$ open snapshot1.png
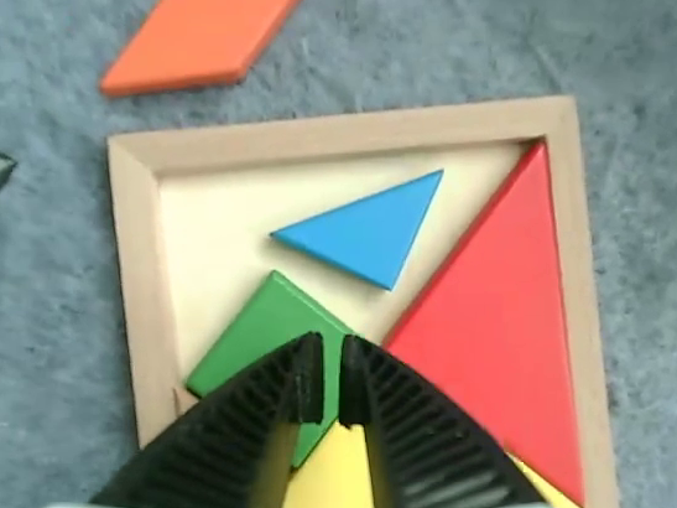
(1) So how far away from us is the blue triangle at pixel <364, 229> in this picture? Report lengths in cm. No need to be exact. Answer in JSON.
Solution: {"answer_cm": 14}
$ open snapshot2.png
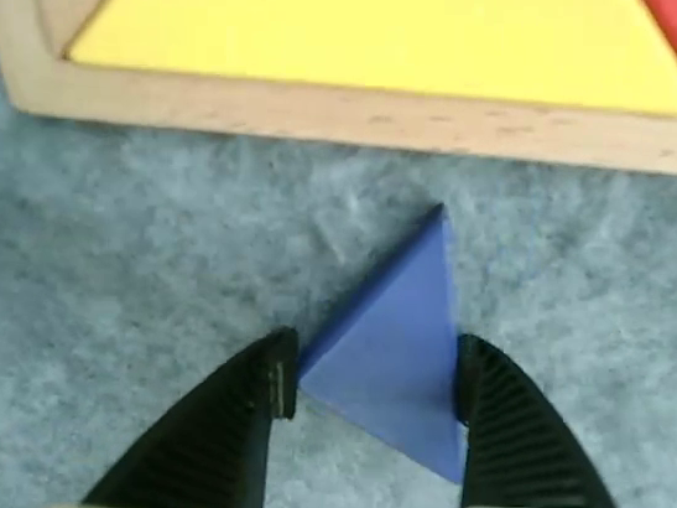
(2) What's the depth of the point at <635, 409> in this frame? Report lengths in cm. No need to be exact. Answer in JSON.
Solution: {"answer_cm": 12}
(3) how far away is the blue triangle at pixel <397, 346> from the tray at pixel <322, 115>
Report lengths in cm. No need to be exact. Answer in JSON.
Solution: {"answer_cm": 5}
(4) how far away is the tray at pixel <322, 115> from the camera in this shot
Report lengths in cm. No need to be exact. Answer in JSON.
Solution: {"answer_cm": 9}
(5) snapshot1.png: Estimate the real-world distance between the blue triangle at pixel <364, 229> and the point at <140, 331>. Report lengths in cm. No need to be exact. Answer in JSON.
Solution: {"answer_cm": 6}
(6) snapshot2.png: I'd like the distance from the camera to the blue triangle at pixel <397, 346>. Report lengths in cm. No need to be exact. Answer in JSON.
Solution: {"answer_cm": 11}
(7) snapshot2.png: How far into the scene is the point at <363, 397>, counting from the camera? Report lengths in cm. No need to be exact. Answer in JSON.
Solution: {"answer_cm": 12}
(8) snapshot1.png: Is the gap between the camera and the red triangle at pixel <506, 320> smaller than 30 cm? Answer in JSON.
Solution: {"answer": true}
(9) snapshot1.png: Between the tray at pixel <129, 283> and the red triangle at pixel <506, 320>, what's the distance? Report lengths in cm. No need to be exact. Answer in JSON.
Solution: {"answer_cm": 10}
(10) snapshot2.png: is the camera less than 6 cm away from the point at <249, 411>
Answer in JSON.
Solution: {"answer": false}
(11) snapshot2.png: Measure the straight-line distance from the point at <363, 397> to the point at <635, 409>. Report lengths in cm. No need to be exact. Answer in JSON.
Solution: {"answer_cm": 6}
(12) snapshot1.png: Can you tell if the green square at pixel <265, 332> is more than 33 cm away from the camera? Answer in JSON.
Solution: {"answer": false}
